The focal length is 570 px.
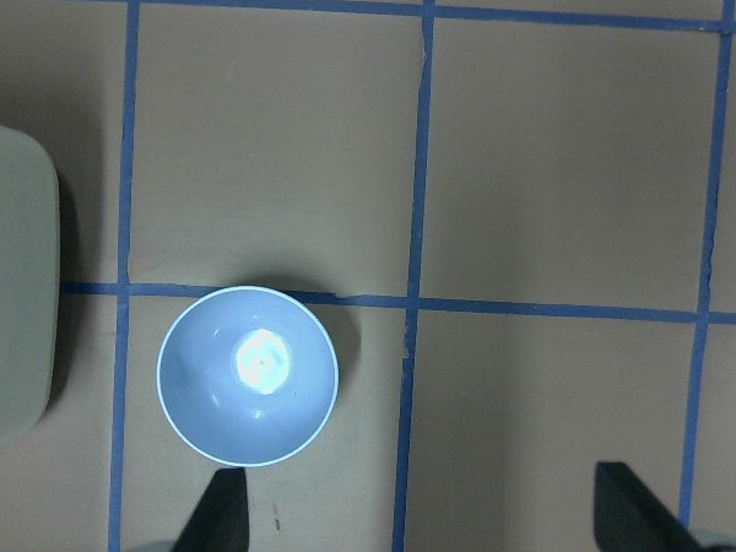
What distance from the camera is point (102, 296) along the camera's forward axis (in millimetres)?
474

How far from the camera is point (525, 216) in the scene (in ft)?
1.527

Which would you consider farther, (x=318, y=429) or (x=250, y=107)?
(x=250, y=107)

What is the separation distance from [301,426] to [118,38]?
13.61 inches

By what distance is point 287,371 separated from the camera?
47.5 centimetres

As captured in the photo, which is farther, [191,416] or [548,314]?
[548,314]

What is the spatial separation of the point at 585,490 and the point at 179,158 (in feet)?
1.428

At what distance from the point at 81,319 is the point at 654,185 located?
1.590 ft

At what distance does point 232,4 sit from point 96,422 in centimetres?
36.3

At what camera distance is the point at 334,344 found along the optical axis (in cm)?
47.6

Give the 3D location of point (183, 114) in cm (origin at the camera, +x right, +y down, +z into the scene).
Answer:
(-15.1, -13.2, 46.5)

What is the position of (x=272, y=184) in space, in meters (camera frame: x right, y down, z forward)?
(-0.078, -0.075, 0.468)

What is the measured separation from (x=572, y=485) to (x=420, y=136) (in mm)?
317

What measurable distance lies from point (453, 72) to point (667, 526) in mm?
409

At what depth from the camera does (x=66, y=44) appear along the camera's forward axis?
0.463 metres

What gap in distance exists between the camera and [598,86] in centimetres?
46.0

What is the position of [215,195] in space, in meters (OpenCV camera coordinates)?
(-0.126, -0.066, 0.469)

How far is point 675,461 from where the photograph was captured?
0.474 meters

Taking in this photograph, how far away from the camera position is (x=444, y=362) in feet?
1.552

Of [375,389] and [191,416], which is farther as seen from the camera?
[375,389]

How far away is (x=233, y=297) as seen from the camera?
432 millimetres
